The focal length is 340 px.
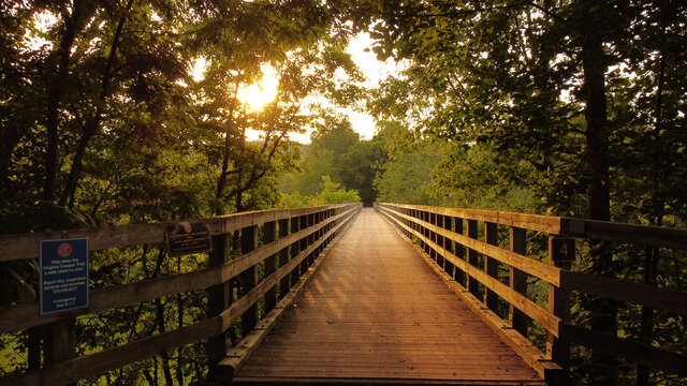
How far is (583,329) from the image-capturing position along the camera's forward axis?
8.96ft

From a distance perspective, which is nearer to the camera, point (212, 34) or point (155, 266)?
point (212, 34)

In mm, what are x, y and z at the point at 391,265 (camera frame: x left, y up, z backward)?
(-1104, -1674, -7953)

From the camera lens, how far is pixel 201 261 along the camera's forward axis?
41.7 feet

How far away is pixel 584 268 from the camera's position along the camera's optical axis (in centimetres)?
407

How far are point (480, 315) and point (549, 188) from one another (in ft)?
6.73

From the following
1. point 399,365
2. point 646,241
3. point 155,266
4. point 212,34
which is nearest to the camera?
point 646,241

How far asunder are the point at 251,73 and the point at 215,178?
6934 millimetres

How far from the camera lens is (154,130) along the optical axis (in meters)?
5.69

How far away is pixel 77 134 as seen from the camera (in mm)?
5723

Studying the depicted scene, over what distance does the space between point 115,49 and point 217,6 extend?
5.55ft

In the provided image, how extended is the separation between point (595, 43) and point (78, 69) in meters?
6.44

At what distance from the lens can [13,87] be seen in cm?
424

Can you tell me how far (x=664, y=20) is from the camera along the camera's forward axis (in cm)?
360

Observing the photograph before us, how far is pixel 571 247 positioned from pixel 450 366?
1.50 meters

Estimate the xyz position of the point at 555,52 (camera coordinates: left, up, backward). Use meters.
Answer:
(-2.48, 1.65, -4.02)

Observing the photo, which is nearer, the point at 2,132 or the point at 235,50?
the point at 2,132

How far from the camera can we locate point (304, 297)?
5.38m

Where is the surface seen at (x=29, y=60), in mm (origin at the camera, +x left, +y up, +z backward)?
(3934, 1661, -4312)

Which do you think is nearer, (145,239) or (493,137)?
(145,239)

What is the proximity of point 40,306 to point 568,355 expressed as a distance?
379cm

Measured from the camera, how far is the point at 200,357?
29.3 feet

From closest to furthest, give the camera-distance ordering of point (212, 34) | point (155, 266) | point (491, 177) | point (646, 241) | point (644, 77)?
point (646, 241) → point (644, 77) → point (212, 34) → point (491, 177) → point (155, 266)
